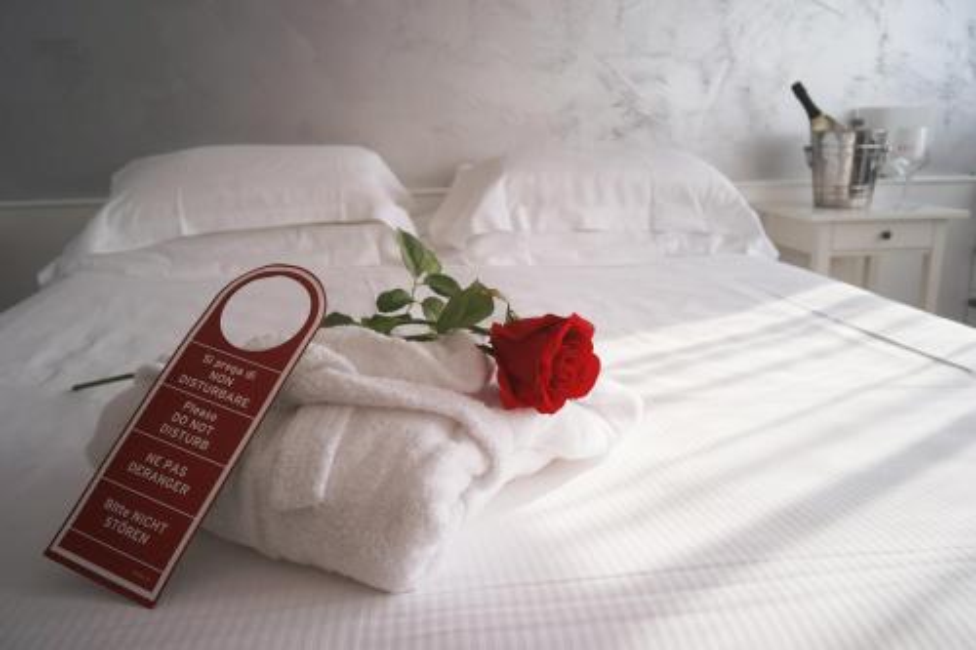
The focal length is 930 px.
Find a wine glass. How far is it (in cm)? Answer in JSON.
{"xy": [908, 157], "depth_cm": 224.6}
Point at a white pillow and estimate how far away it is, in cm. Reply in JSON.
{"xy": [244, 254], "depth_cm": 177.9}
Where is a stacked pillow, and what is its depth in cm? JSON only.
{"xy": [244, 194], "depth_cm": 180.8}
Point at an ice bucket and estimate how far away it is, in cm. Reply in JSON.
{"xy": [846, 166], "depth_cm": 219.6}
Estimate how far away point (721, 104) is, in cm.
231.0
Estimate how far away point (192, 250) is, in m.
1.771
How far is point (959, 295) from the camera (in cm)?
254.5
